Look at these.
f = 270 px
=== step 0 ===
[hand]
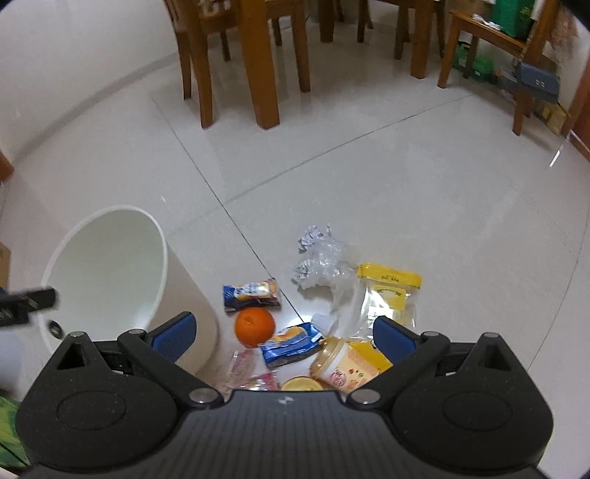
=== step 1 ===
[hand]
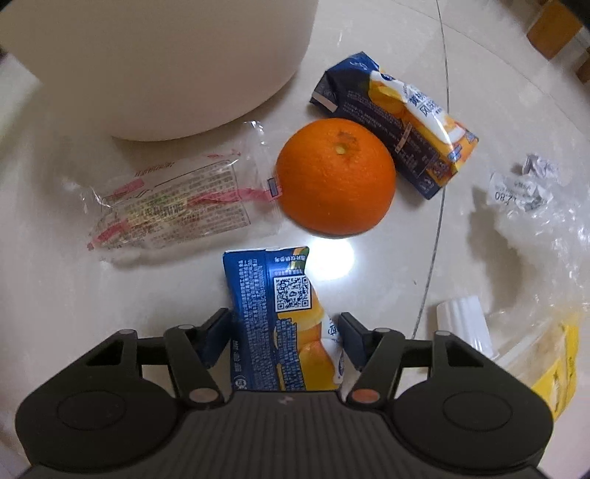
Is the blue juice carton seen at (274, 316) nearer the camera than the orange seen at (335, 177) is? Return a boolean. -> True
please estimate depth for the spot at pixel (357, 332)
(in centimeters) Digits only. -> 10.5
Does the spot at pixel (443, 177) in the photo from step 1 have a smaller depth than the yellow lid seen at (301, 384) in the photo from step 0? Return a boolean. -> True
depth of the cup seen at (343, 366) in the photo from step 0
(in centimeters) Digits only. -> 40.3
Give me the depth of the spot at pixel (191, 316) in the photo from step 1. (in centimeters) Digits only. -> 17.1
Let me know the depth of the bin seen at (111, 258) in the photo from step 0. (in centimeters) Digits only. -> 41.9
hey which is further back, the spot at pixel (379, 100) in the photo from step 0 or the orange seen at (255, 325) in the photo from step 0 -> spot at pixel (379, 100) in the photo from step 0
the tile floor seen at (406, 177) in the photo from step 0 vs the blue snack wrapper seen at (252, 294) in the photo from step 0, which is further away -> tile floor
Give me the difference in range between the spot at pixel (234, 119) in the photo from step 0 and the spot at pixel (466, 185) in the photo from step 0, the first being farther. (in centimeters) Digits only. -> 28.3
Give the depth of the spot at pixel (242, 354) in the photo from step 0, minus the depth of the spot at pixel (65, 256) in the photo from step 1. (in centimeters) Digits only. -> 32.1
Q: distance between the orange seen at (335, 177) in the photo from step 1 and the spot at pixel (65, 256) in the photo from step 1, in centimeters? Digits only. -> 22.9
